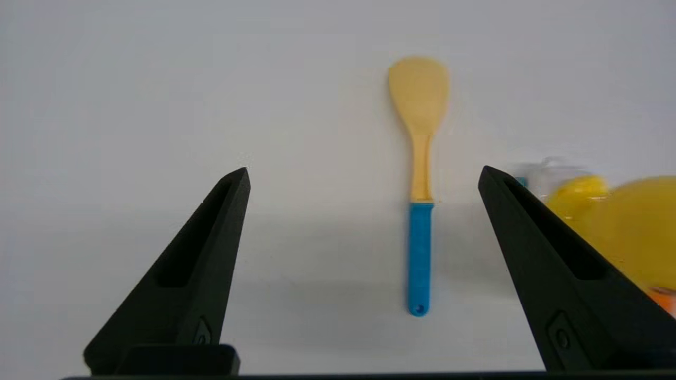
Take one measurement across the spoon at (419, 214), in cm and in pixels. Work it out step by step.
Real size ≈ 17.8 cm
Endpoints: (419, 57), (419, 316)
Size in pixels = 316 - 57 = 259 px
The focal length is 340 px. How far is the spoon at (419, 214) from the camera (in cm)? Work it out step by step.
Depth = focal length · real size / size in pixels = 340 · 17.8 / 259 = 23.4 cm
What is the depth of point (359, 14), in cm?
24.1
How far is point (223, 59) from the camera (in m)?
0.239
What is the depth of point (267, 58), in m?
0.240
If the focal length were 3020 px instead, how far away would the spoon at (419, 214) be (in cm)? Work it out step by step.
Depth = focal length · real size / size in pixels = 3020 · 17.8 / 259 = 207.6 cm
